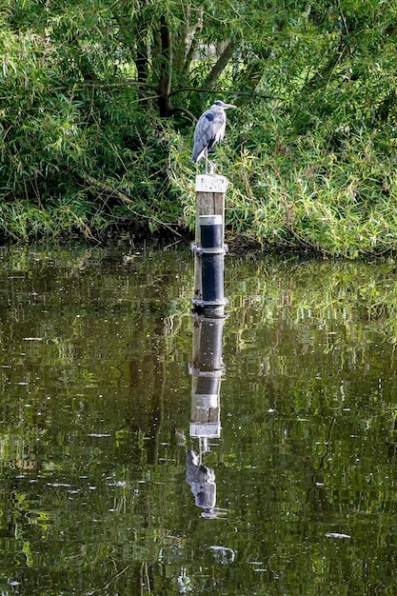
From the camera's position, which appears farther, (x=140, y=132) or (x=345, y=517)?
(x=140, y=132)

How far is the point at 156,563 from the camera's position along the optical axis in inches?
309

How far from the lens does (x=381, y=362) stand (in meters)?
13.8

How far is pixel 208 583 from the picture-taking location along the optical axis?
24.8ft

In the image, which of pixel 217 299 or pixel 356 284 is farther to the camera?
pixel 356 284

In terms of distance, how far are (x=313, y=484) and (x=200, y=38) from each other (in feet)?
53.2

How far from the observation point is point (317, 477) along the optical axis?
952cm

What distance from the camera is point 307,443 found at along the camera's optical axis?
10.5 m

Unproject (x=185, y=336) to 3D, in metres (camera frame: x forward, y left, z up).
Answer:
(15.14, 0.09, -0.26)

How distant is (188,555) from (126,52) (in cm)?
1770

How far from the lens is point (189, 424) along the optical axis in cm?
1105

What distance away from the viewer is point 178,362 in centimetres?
1362

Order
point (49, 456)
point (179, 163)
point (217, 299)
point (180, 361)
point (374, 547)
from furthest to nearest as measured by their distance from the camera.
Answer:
point (179, 163)
point (217, 299)
point (180, 361)
point (49, 456)
point (374, 547)

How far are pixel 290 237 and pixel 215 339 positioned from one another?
356 inches

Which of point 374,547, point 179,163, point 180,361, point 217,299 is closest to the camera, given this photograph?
point 374,547

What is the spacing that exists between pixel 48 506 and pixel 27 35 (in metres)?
14.4

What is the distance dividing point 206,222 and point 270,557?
836 cm

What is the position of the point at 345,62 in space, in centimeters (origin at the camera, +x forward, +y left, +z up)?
(2483, -161, 259)

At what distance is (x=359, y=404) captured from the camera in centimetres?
1185

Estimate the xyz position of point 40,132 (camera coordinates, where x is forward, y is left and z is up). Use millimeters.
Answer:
(24047, 1679, 1755)

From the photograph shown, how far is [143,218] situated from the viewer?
26.1m

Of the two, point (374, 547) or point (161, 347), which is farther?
point (161, 347)

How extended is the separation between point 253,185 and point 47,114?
7.69 feet
